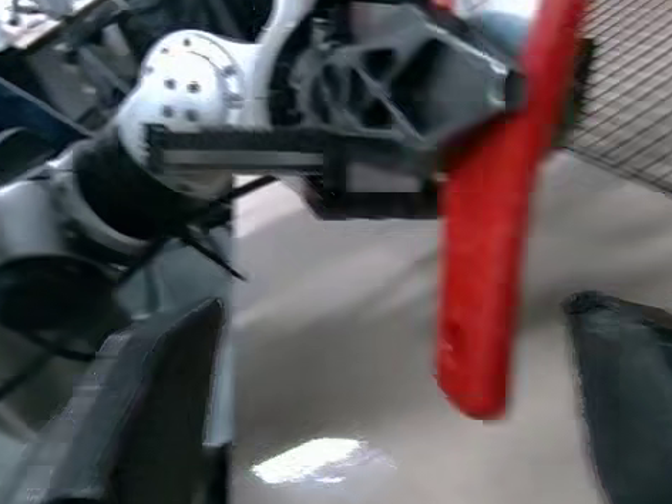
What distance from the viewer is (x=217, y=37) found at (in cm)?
24.0

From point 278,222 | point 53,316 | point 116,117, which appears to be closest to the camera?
point 116,117

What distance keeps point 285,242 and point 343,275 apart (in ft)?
0.224

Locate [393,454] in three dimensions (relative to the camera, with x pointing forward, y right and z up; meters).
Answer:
(0.219, 0.023, -0.080)

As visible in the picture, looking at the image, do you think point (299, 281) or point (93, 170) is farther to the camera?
point (299, 281)

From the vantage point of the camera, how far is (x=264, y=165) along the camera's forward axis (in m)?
0.145

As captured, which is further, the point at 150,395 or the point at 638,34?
the point at 638,34

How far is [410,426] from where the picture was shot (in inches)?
8.84

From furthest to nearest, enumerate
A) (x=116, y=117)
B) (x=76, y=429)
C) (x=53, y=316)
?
(x=53, y=316) > (x=116, y=117) > (x=76, y=429)

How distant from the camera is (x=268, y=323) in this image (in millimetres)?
315

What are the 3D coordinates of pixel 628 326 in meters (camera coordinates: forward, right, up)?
(0.079, 0.042, -0.011)

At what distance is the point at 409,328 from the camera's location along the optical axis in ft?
0.869

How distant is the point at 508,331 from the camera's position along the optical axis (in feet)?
0.299

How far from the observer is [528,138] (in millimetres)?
79

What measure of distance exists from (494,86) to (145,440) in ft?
0.212

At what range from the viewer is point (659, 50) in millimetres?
334

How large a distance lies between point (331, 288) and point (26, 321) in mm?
165

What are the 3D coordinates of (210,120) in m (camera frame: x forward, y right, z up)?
(0.239, -0.053, 0.056)

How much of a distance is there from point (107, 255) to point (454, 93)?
26.4 centimetres

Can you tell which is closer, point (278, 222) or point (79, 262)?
point (79, 262)

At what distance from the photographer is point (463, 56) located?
3.26 inches

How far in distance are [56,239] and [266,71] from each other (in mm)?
186
